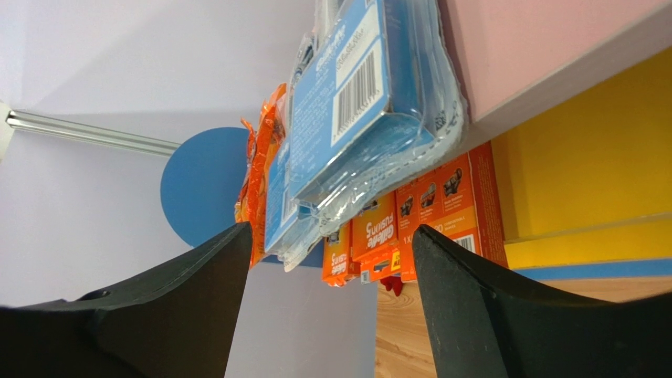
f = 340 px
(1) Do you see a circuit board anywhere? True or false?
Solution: False.
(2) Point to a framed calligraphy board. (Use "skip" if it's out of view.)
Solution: skip
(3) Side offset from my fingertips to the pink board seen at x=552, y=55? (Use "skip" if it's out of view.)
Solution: The side-to-side move that centers the gripper on the pink board seen at x=552, y=55 is 5.1 centimeters right.
